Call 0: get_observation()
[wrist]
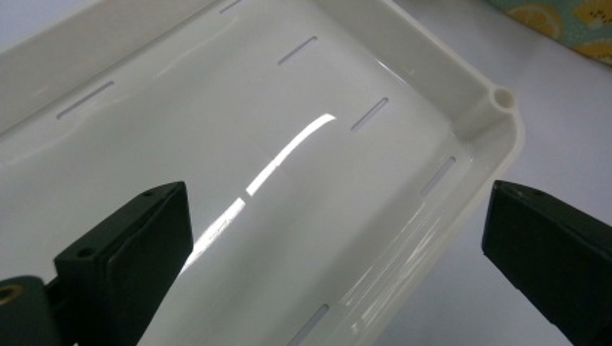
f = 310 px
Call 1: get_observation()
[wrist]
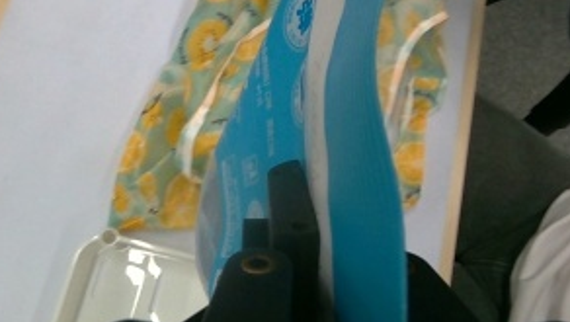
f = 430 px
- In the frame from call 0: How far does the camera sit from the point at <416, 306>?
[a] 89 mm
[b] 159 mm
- b
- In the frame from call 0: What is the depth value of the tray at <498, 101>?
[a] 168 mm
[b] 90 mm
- a
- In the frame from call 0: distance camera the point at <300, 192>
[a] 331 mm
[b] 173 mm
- b
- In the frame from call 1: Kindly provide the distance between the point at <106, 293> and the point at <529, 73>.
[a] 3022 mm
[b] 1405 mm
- b
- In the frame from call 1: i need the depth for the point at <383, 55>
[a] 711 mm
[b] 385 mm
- b
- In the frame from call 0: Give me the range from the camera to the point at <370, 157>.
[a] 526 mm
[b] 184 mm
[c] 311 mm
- b
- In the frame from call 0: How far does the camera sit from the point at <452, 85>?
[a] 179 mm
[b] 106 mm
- a
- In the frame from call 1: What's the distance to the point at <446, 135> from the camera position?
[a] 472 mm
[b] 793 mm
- a
